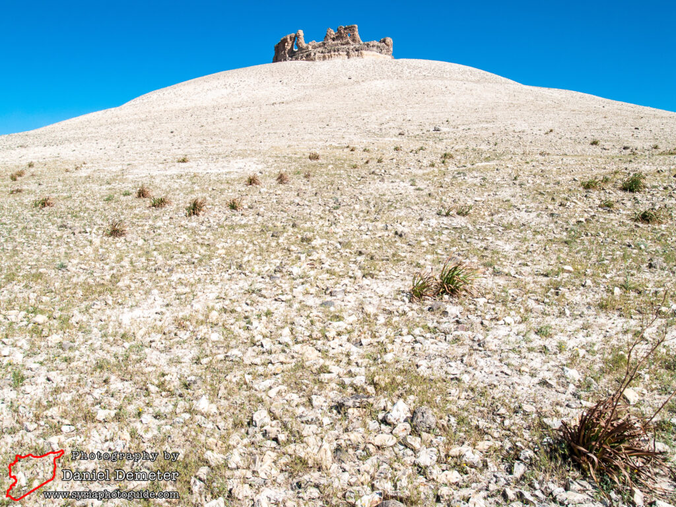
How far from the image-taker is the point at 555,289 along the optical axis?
787 centimetres

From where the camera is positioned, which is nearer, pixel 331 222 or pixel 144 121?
pixel 331 222

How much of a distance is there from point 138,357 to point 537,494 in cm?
580

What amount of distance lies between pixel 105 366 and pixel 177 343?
1.08 metres

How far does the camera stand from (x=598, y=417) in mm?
4066

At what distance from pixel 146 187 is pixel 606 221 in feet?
57.9

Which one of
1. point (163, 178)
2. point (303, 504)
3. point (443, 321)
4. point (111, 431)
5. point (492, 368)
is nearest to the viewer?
point (303, 504)

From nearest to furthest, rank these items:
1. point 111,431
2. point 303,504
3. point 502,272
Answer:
point 303,504
point 111,431
point 502,272

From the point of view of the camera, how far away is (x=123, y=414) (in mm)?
4922

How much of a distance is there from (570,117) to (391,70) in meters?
47.4

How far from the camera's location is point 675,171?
16.1 m

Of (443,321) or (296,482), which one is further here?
(443,321)

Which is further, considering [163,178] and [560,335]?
[163,178]

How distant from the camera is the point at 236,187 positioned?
53.6 feet

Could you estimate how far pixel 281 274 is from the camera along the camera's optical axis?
898 cm

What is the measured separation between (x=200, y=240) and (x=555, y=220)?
36.1 feet

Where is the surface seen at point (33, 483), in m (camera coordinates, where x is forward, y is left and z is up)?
(3.98, 3.25, -2.45)

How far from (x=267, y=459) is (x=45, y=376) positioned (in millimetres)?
3806

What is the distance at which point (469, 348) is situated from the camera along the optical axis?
6207 millimetres

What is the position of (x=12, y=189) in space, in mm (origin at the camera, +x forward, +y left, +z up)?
(16828, 14707, 2876)

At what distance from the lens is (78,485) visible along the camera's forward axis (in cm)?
401

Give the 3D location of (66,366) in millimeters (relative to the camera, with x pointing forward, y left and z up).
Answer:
(5789, 4219, -1758)

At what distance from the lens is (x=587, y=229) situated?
11.0 m
